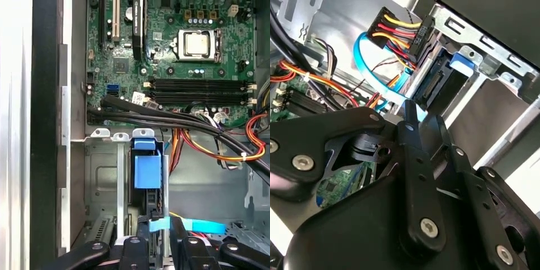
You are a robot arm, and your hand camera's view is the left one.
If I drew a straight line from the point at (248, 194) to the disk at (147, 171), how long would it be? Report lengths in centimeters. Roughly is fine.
Approximately 17 cm.
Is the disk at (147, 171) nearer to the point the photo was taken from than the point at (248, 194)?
Yep.
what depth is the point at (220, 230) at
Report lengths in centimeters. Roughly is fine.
Roughly 18 cm from the viewpoint.
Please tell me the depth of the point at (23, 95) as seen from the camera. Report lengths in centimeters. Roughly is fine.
34 cm.
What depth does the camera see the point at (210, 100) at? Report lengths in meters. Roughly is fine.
I'd estimate 0.31 m.
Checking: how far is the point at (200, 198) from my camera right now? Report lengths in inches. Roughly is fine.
It's roughly 13 in from the lens.
